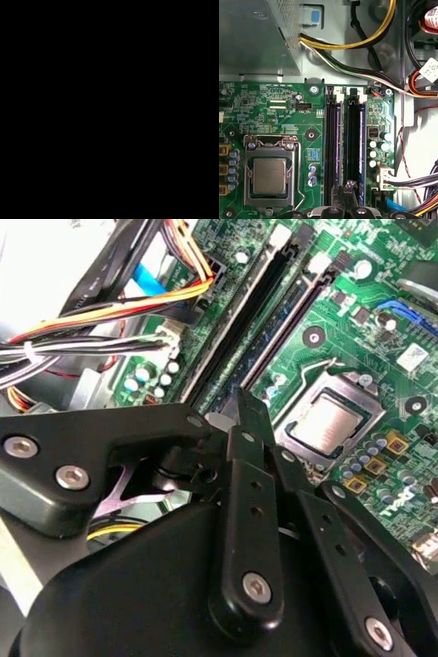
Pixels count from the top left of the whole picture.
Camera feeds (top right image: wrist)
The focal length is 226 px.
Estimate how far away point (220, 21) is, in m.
0.10
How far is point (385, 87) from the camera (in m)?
0.21
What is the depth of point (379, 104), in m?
0.22
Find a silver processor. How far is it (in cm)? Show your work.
Position in the image: (268, 174)
Endpoints: (269, 158), (269, 194)
Apparent size = 194 - 158 = 36 px
Physical size ≈ 3.3 cm
Distance = focal length × physical size / apparent size = 226 × 3.3 / 36 = 20.7 cm
